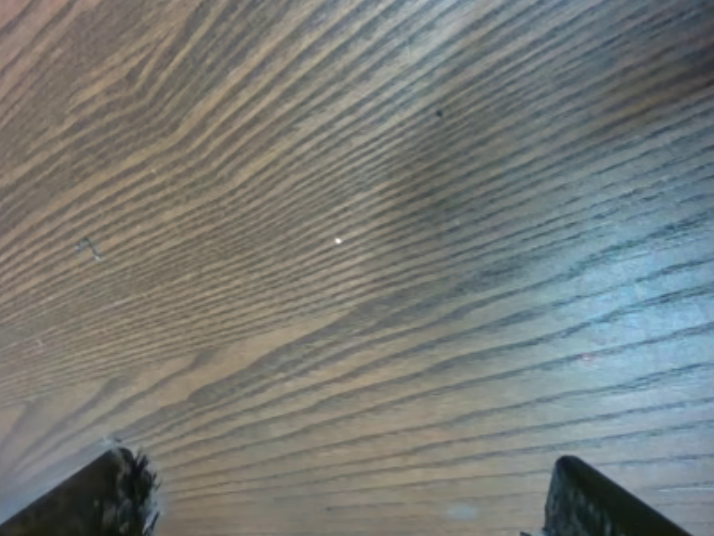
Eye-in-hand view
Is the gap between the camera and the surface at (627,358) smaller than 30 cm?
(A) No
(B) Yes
(B)
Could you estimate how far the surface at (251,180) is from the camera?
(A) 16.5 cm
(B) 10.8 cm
(A)
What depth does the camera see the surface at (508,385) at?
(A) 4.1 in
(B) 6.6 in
(B)
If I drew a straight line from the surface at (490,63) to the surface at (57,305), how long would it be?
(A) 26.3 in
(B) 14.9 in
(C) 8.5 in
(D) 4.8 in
(C)
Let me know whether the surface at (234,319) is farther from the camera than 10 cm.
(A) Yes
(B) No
(A)
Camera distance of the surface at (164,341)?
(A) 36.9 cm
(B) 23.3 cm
(B)
